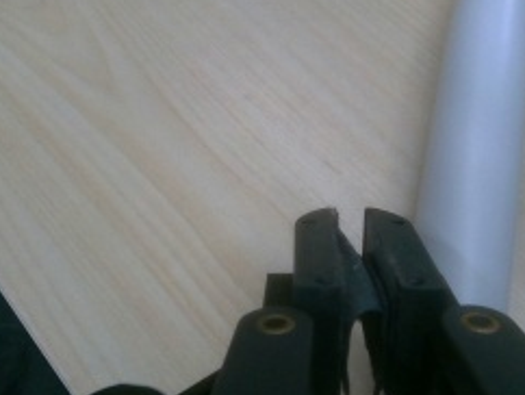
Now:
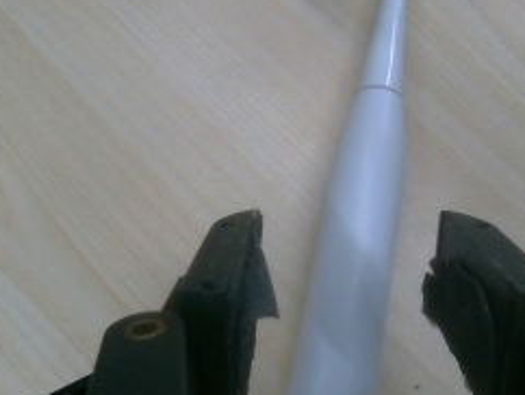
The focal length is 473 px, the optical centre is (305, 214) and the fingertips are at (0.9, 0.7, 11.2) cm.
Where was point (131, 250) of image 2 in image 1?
[233, 113]
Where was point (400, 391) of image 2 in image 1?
out of view
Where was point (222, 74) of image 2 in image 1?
out of view
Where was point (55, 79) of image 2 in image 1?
out of view
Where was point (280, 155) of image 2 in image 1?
[388, 27]
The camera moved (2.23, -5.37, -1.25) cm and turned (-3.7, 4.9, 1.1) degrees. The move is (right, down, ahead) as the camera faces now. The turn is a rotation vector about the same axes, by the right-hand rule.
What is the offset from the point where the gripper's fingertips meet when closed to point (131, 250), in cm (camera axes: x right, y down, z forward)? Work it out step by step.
In image 1: (233, 113)
Lens distortion: small
Without the rotation = (233, 113) rotated by (3.7, -4.9, -1.1) degrees = (187, 80)
Shift in y = 80 − 250 = -170 px
Pixels from centre = 80 − 214 = -134 px
Depth = (focal length × move down − pixels from centre × move ahead) / shift = (473 × (-5.37) − (-134) × (-1.25)) / (-170) = (-2540.01 − 167.5) / (-170) = -2707.51 / (-170) = 15.9 cm
Right of the camera = (x − centre x) × depth / focal length = (131 − 305) × 15.9 / 473 = -5.8 cm
Down from the camera = (y − centre y) × depth / focal length = (250 − 214) × 15.9 / 473 = 1.2 cm
Offset = (right, down, depth) − fingertips = (-5.8, 1.2, 15.9) − (0.9, 0.7, 11.2) = (-6.7, 0.5, 4.7) cm
Between the fingers? no
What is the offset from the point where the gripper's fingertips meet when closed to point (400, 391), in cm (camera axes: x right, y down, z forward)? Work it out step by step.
In image 1: out of view, so can't triangulate
Depth ≈ 15.2 cm
Right of the camera = (x − centre x) × depth / focal length = (400 − 305) × 15.2 / 473 = 3.1 cm
Down from the camera = (y − centre y) × depth / focal length = (391 − 214) × 15.2 / 473 = 5.7 cm
Offset = (right, down, depth) − fingertips = (3.1, 5.7, 15.2) − (0.9, 0.7, 11.2) = (2.2, 5.0, 4.0) cm
Between the fingers? no
